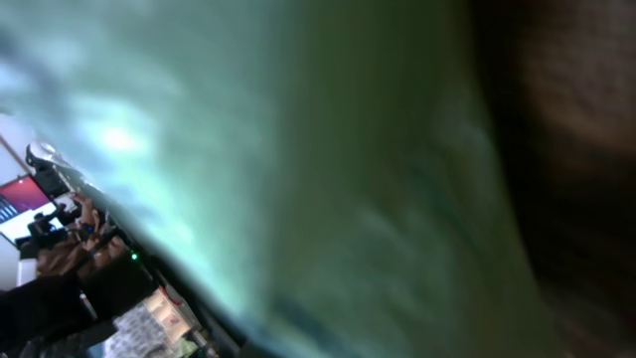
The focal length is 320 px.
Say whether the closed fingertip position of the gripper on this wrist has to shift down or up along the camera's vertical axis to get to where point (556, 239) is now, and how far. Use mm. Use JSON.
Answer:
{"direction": "up", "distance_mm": 25}

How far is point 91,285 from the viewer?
1.193 ft

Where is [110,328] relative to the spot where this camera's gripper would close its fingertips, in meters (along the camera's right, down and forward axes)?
(-0.238, 0.141, 0.276)

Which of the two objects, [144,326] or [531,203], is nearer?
[531,203]

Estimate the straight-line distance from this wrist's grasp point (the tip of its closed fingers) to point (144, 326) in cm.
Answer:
144.1

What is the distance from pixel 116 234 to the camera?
0.404 meters

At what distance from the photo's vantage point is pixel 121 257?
38.6 centimetres

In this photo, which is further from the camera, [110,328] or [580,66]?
[110,328]

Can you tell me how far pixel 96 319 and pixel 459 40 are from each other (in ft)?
1.481

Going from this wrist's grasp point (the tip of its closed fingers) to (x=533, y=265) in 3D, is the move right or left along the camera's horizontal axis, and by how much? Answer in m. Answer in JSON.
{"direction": "right", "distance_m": 0.041}

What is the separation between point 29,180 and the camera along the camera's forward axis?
8.291 feet

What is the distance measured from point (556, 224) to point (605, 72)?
2.5cm

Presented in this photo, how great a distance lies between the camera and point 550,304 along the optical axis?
6.1 cm

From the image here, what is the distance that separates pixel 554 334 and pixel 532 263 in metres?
0.017

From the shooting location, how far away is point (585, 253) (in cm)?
5.1

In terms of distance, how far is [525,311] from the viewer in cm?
6.2

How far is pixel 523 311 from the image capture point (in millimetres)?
62

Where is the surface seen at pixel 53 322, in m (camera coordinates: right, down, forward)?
(-0.268, 0.149, 0.326)

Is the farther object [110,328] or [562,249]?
[110,328]

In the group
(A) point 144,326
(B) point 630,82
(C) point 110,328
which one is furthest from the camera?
(A) point 144,326

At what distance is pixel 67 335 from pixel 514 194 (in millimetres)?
444

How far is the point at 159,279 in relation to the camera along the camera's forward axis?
391mm

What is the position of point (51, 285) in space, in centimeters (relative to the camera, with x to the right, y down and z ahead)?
(-28.2, 11.6, 34.0)

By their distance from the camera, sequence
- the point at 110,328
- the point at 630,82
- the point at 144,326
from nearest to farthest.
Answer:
1. the point at 630,82
2. the point at 110,328
3. the point at 144,326

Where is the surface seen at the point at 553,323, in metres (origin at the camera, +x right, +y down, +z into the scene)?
(0.047, 0.029, 0.063)
